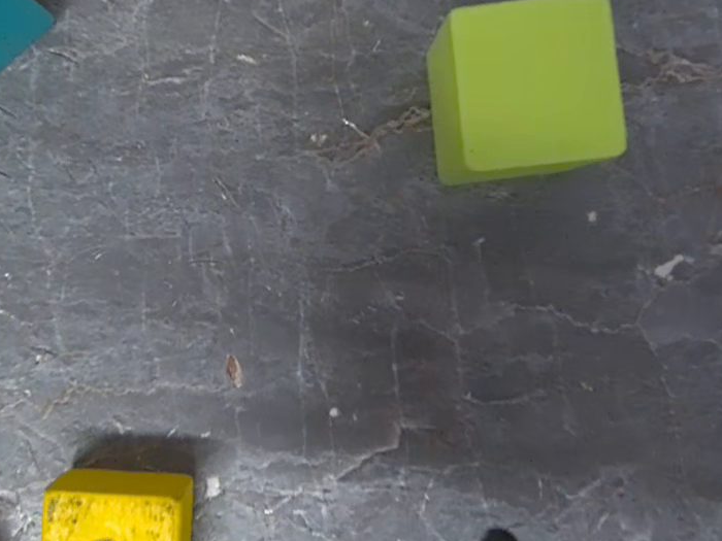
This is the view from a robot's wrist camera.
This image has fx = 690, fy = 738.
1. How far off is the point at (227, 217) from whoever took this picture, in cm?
Approx. 16.0 cm.
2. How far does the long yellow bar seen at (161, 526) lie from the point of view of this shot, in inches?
Approx. 5.7 in.
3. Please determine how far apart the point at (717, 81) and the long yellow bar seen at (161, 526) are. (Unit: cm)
Approx. 15.5 cm.
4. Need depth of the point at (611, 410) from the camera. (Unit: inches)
Approx. 6.6 in.
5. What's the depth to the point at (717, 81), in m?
Approx. 0.167 m.
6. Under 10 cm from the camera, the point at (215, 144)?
No.
